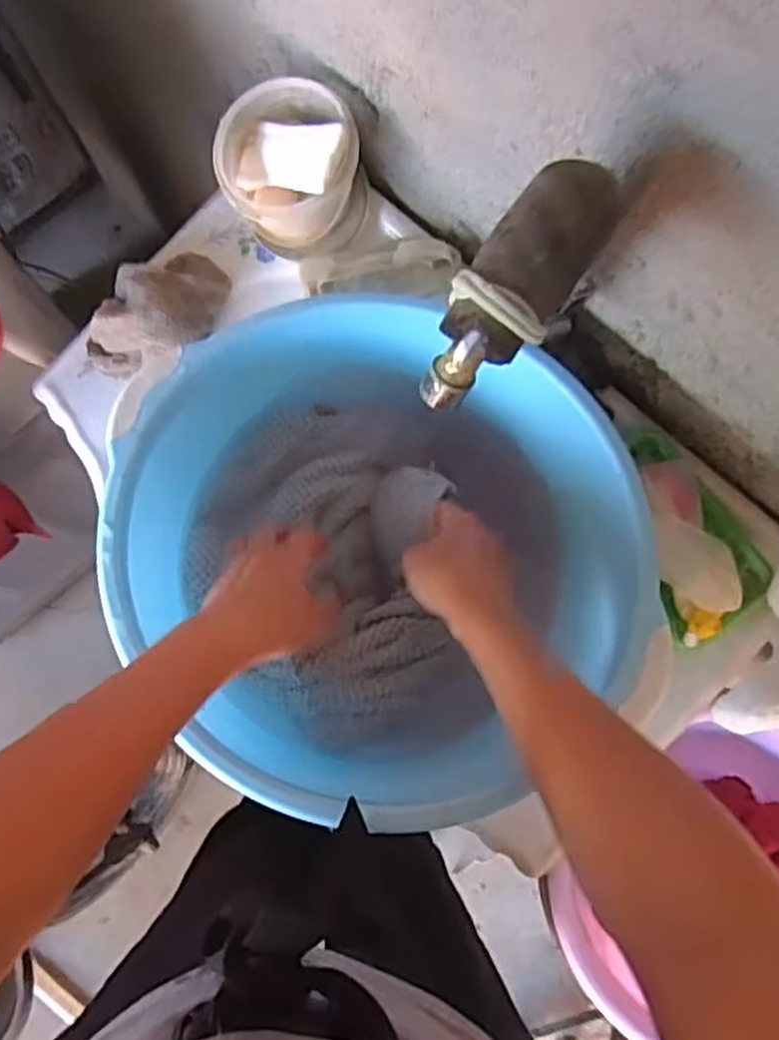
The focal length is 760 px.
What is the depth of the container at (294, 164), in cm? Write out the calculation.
Edge pixels: (284, 77), (284, 250)
Physical span: about 14.3 cm
Span in pixels = 250 - 77 = 173 px
Depth = focal length * physical span / span in pixels = 760 * 14.3 / 173 = 62.8 cm
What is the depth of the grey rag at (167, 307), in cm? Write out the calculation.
Edge pixels: (85, 345), (231, 281)
Physical span: about 13.9 cm
Span in pixels = sqrt((231 - 85)^2 + (345 - 281)^2) = 159 px
Depth = focal length * physical span / span in pixels = 760 * 13.9 / 159 = 66.4 cm
